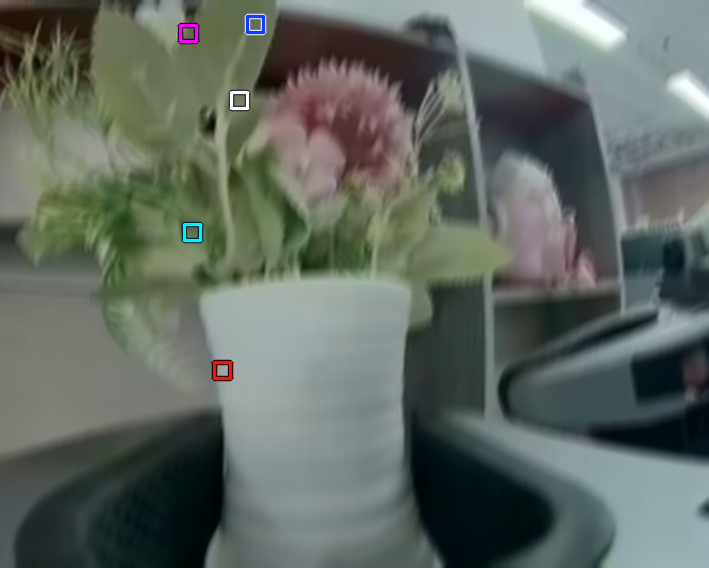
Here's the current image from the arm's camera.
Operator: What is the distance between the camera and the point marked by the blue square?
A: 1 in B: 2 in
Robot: B
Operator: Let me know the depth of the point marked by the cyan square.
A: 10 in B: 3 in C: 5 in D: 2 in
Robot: B
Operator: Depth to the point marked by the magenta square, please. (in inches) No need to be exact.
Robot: 2 in
